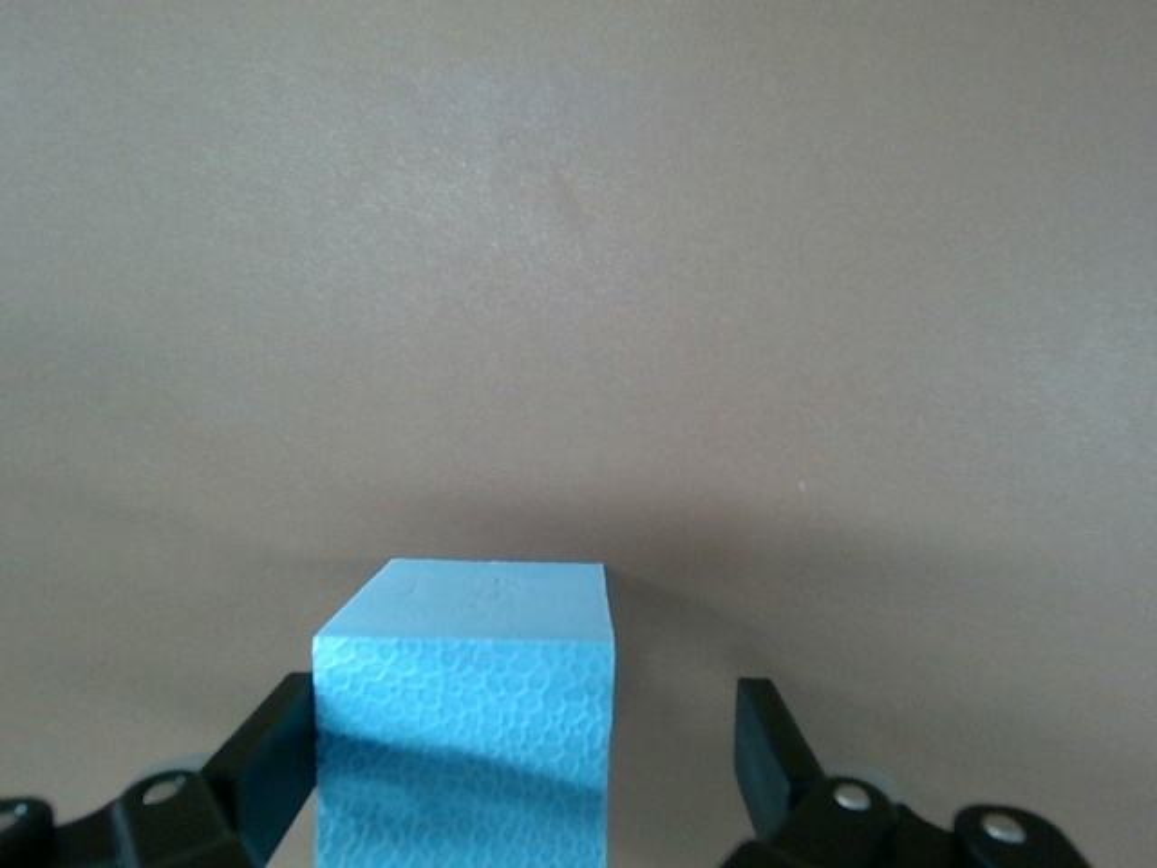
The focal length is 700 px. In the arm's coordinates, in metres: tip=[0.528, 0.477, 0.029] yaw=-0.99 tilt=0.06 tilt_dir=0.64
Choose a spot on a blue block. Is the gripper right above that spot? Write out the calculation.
Blue block: pixel (465, 706)
Spot straight below the gripper: (537, 691)
Error right in the image ≈ -0.012 m
Error up in the image ≈ 0.009 m (measured parallel to the ground, though from here the point appears below the landing spot)
Image right, in the arm's axes = (cos(yaw), sin(yaw)) = (cos(-0.99), sin(-0.99)) = (0.549, -0.836)
Image up, in the arm's axes = (-sin(yaw), cos(yaw)) = (0.836, 0.549)
Move = error right × image right + error up × image up = -0.012 × (0.549, -0.836) + 0.009 × (0.836, 0.549) = (0.001, 0.015) m
Goal = tip + move = (0.528, 0.477) + (0.001, 0.015) = (0.529, 0.492) m
Length of the move = √(0.001² + 0.015²) = 0.015 m
Lined up (within 0.02 m)? 0.015 < 0.02, so yes
